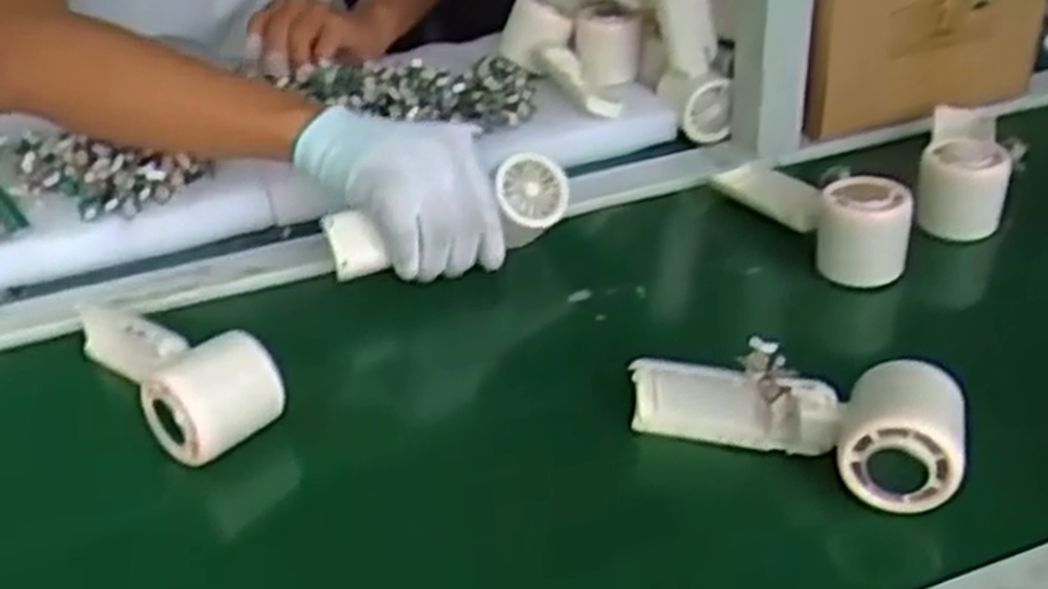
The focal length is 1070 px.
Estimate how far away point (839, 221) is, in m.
0.695
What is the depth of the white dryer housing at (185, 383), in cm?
62.1
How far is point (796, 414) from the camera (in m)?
0.530
